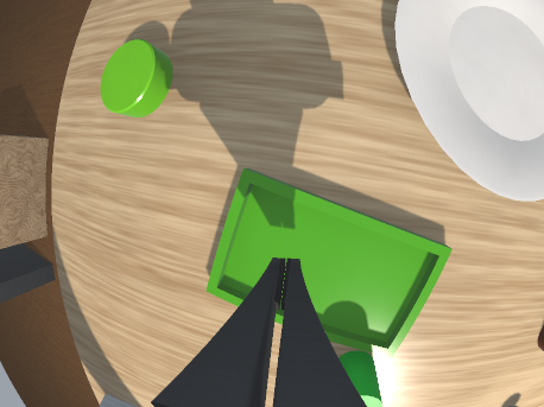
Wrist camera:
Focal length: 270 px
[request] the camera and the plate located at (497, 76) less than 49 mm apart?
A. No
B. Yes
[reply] A. No
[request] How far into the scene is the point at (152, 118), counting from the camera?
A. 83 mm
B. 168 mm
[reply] B. 168 mm
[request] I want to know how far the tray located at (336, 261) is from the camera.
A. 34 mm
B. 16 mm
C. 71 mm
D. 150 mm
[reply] D. 150 mm
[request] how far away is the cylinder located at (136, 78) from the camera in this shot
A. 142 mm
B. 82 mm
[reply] A. 142 mm
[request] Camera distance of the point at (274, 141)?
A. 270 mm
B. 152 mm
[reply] B. 152 mm
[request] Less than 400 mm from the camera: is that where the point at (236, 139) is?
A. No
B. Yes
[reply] B. Yes
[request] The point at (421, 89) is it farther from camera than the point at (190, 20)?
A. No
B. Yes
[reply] A. No
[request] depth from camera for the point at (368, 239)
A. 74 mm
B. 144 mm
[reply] B. 144 mm
